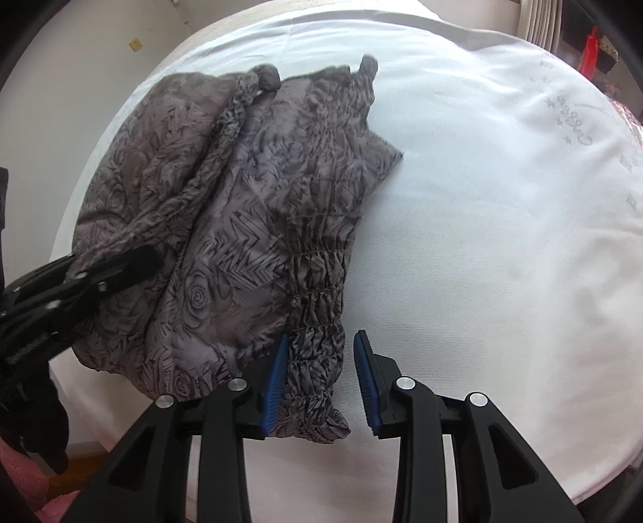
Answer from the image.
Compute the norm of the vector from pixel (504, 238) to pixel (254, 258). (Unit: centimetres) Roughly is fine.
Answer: around 18 cm
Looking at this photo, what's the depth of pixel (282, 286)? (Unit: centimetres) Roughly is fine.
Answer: around 13 cm
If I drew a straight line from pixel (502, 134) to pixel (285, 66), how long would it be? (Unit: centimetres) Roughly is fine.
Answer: around 33 cm
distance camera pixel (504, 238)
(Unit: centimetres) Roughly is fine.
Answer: around 16 cm
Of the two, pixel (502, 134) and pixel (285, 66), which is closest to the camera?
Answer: pixel (502, 134)
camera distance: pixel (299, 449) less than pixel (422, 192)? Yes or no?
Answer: yes
